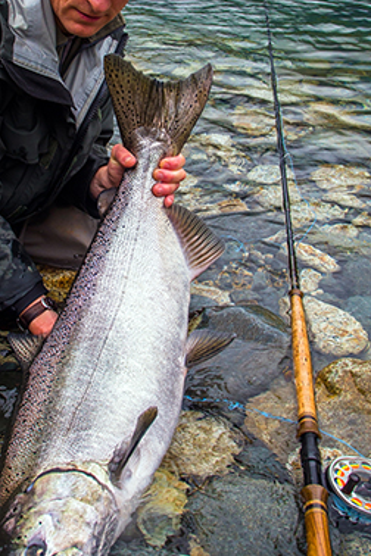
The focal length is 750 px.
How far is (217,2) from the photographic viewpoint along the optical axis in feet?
34.4

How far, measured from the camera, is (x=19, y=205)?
343 centimetres

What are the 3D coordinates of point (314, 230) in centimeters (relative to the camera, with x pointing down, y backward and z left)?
(-31, -475, -80)

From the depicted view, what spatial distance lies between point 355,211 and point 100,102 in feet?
6.88

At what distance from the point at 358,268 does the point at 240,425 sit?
1499 millimetres

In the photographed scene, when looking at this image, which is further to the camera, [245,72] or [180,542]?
[245,72]

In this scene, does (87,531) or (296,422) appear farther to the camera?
(296,422)

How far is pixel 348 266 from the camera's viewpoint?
4.35 metres

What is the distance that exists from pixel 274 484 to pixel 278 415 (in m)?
0.40

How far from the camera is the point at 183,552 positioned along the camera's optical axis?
8.73 ft

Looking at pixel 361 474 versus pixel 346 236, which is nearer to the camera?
pixel 361 474

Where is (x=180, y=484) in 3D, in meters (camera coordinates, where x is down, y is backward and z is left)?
(0.75, -2.92, 0.03)

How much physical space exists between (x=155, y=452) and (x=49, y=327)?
670mm

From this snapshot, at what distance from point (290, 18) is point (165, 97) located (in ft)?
22.3

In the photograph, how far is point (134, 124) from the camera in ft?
11.6

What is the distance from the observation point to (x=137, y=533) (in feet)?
8.86

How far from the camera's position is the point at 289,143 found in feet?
19.6

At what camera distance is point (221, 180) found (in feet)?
17.6

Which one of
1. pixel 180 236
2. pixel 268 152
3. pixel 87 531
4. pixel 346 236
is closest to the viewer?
pixel 87 531

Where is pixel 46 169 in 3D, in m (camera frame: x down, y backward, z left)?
(-0.50, -3.37, 0.64)

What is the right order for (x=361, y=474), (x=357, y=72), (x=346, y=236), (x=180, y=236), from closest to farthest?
(x=361, y=474) < (x=180, y=236) < (x=346, y=236) < (x=357, y=72)

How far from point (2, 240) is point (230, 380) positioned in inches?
47.5

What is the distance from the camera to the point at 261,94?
7061mm
